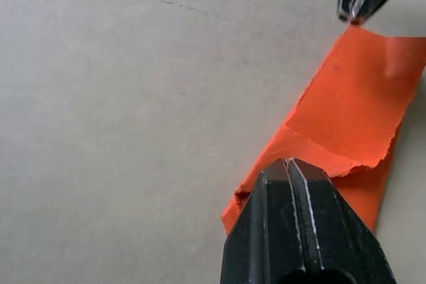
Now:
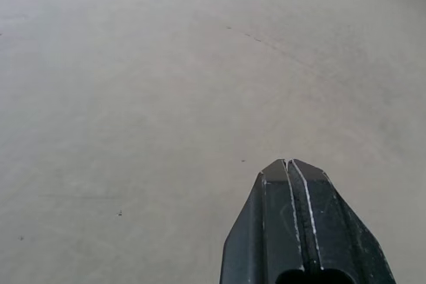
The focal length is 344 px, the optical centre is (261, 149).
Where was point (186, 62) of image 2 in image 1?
[67, 50]
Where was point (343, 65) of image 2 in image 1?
[286, 13]
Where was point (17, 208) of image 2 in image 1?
out of view
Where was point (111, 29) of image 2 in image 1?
out of view
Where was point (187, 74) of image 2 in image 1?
[69, 66]
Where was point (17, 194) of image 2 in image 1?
out of view
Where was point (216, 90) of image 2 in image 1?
[112, 80]
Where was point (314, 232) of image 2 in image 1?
on the gripper
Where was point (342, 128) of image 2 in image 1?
[295, 94]
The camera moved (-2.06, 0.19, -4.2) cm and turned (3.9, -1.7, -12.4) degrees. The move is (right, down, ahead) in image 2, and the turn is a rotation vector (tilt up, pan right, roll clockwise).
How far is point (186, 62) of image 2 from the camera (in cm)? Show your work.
In image 1: (67, 50)
Lens distortion: small
Without the rotation = (67, 50) rotated by (-3.9, 1.7, 12.4) degrees = (106, 39)
Disparity in x = 106 − 186 = -80 px
Pixels from centre = 106 − 261 = -155 px
Depth = (focal length × move right − pixels from centre × move ahead) / disparity = (344 × (-2.06) − (-155) × (-4.2)) / (-80) = (-708.64 − 651) / (-80) = -1359.64 / (-80) = 17.0 cm
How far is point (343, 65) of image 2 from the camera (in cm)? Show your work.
In image 1: (286, 13)
Lens distortion: small
Without the rotation = (286, 13) rotated by (-3.9, 1.7, 12.4) degrees = (321, 48)
Disparity in x = 321 − 343 = -22 px
Pixels from centre = 321 − 261 = 60 px
Depth = (focal length × move right − pixels from centre × move ahead) / disparity = (344 × (-2.06) − 60 × (-4.2)) / (-22) = (-708.64 − (-252)) / (-22) = -456.64 / (-22) = 20.8 cm
